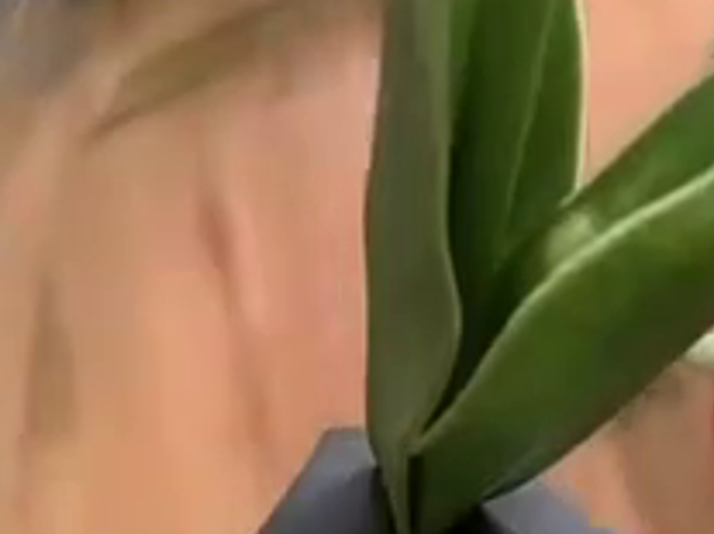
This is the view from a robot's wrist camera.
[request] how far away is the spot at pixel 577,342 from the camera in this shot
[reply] It's roughly 3.4 inches from the lens.
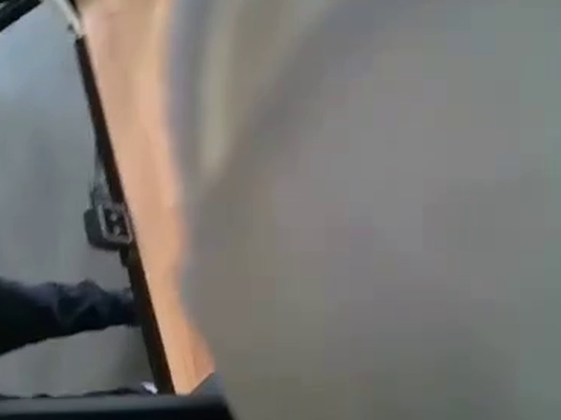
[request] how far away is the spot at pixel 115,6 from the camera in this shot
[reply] It's roughly 27.8 inches from the lens.
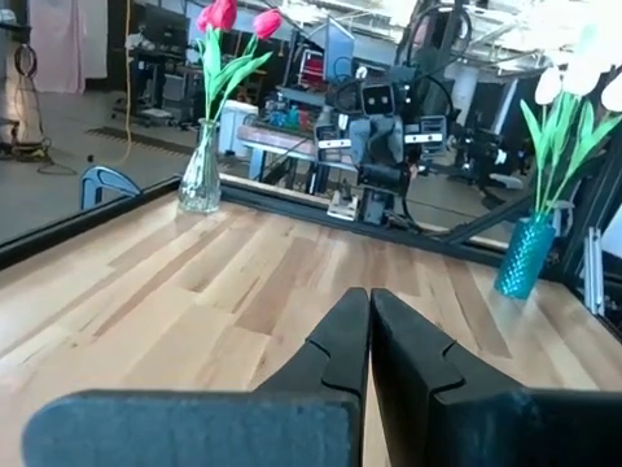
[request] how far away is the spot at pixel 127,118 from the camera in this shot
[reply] It's roughly 217.8 inches from the lens.
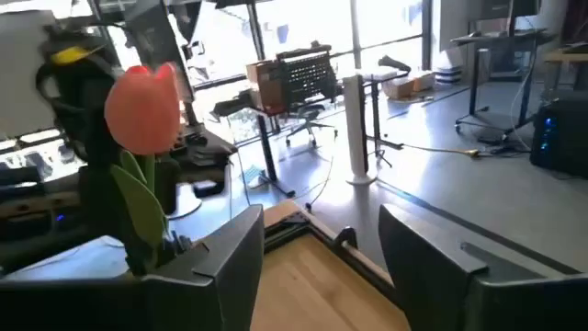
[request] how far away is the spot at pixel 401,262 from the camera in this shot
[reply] It's roughly 3.4 inches from the lens.
